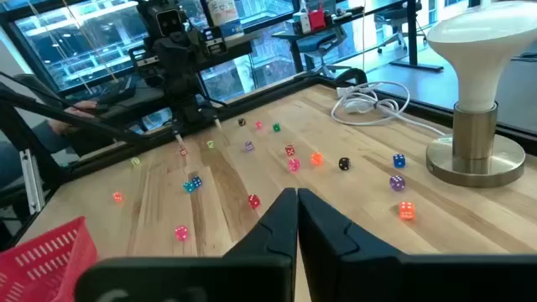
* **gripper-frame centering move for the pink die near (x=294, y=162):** 0.021 m right, 0.120 m down.
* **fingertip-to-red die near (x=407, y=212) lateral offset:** 0.136 m right.
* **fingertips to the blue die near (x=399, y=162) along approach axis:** 0.246 m.
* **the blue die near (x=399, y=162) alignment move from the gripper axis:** 0.160 m right, 0.090 m down.
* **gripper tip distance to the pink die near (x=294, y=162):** 0.340 m.
